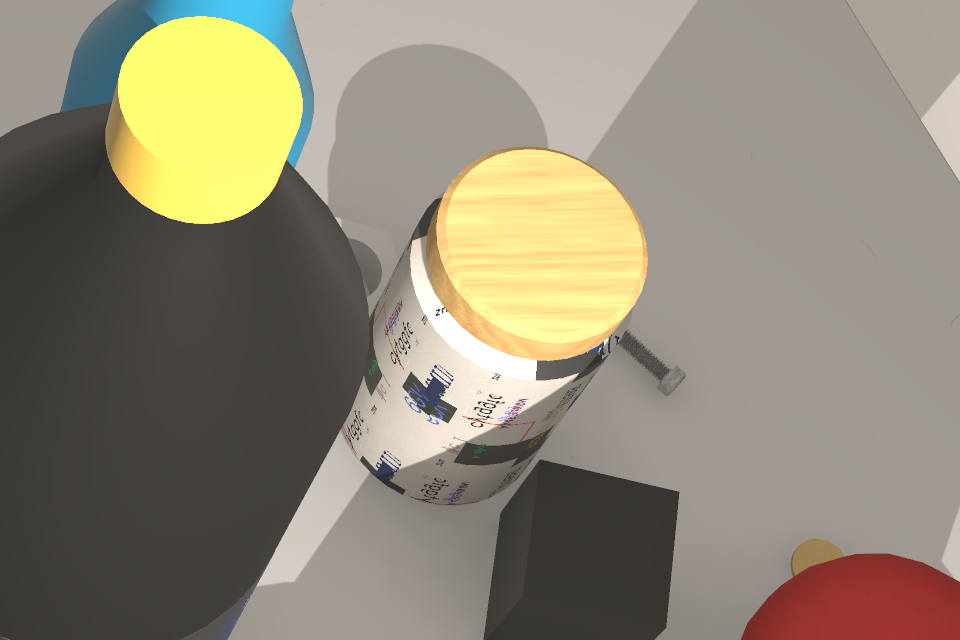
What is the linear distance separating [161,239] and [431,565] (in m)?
0.317

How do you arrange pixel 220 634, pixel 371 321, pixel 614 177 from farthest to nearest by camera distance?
pixel 614 177, pixel 371 321, pixel 220 634

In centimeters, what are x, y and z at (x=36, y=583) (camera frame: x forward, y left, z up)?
(47.7, 8.6, -5.1)

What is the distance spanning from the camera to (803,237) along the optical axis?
0.795 m

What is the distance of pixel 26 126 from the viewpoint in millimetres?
466

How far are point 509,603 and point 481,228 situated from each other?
11.6 cm

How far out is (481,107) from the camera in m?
0.784

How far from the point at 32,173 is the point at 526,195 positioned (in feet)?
0.739

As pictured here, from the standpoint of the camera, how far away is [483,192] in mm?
633

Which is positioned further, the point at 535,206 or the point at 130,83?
the point at 535,206

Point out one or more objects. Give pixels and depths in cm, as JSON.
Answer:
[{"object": "bottle", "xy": [165, 343], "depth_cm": 42.1}, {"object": "jar", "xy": [495, 323], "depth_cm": 61.9}]

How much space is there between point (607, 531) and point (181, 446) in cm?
26.6

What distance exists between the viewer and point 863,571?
673 mm

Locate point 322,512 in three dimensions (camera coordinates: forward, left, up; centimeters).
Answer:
(70.9, 4.5, -5.6)

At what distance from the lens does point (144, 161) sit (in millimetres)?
391

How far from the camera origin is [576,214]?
637mm

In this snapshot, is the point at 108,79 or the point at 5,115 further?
the point at 5,115

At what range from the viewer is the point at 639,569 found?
0.681m
